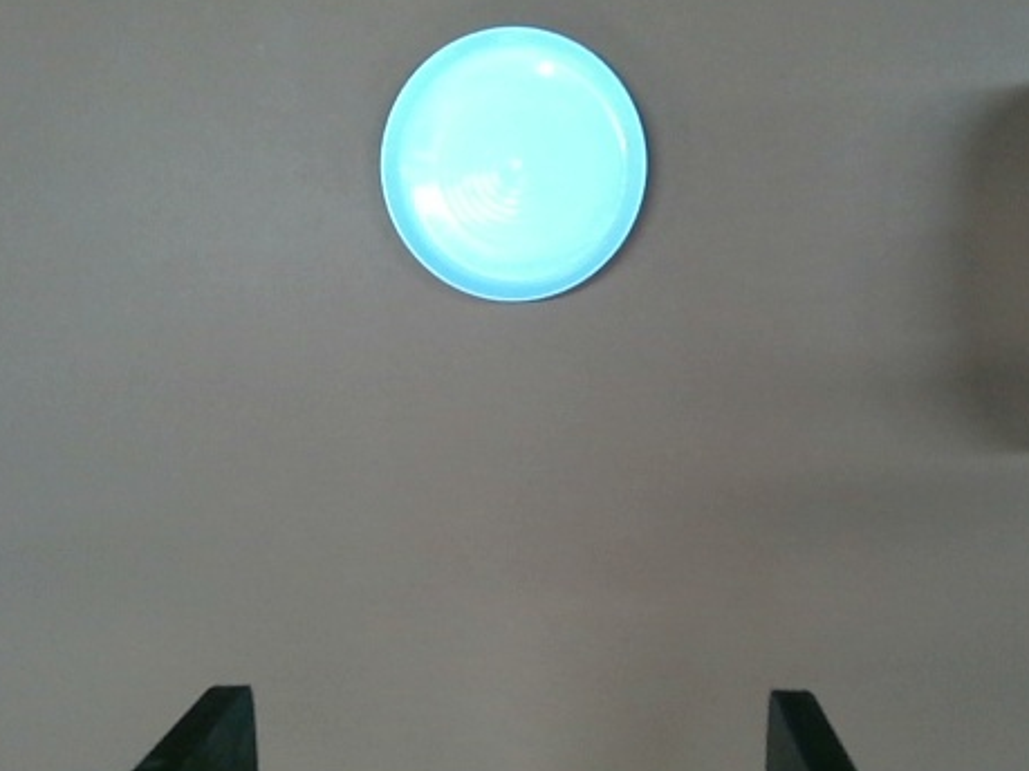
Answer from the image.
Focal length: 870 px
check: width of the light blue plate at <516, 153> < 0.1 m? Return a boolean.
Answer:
False
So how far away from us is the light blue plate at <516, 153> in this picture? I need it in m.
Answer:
Approximately 0.610 m.
